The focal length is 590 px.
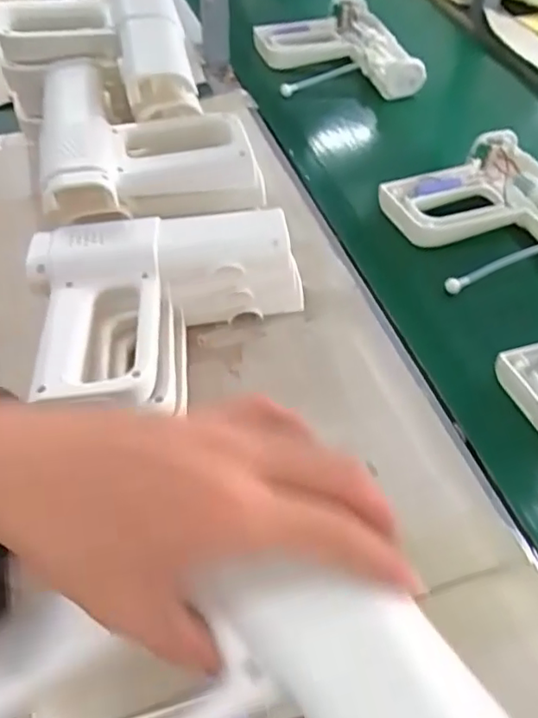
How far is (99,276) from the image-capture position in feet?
1.492

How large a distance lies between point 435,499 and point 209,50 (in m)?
0.740

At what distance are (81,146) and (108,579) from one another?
0.419 metres

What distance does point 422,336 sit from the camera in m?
0.591

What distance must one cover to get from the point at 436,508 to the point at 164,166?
0.352 meters

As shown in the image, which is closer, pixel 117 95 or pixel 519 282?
pixel 519 282

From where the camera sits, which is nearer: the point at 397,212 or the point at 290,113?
the point at 397,212

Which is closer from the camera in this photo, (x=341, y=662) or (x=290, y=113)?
(x=341, y=662)

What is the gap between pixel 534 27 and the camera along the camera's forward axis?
2.937 ft

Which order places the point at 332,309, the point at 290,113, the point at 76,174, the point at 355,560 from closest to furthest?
the point at 355,560 < the point at 76,174 < the point at 332,309 < the point at 290,113

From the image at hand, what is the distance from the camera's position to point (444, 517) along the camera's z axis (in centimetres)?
41.8

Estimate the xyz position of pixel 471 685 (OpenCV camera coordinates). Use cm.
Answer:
(7.4, 11.9, 21.5)

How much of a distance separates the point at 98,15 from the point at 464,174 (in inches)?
16.35

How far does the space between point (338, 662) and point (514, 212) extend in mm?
522

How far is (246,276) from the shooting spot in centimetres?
48.8

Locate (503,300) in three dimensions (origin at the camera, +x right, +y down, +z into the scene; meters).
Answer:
(0.228, -0.057, 0.573)

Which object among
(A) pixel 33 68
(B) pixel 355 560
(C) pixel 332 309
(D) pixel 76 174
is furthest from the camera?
(A) pixel 33 68

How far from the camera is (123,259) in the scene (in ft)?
1.489

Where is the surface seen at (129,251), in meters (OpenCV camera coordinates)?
(-0.109, -0.083, 0.454)

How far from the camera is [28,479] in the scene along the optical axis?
19.8 cm

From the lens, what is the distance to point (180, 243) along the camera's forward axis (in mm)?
466

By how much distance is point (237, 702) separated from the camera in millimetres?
222

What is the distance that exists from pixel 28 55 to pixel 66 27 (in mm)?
49
